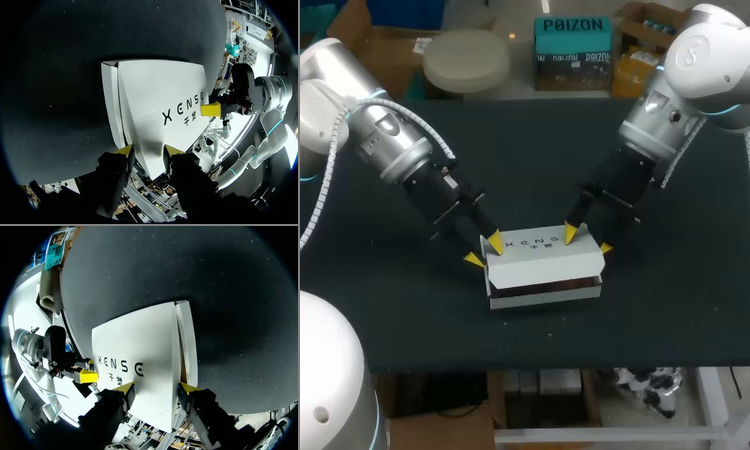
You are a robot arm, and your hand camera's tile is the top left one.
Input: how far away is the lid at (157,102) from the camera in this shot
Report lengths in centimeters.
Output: The lid at (157,102) sits about 10.3 centimeters away.
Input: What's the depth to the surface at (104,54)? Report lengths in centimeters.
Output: Estimated at 8.9 centimeters.
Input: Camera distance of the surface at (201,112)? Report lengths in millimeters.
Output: Maybe 194 millimeters.
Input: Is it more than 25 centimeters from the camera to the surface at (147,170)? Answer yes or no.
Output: No
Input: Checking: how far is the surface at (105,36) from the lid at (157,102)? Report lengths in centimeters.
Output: Roughly 9.6 centimeters.
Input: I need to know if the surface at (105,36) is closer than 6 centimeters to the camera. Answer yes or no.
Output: No
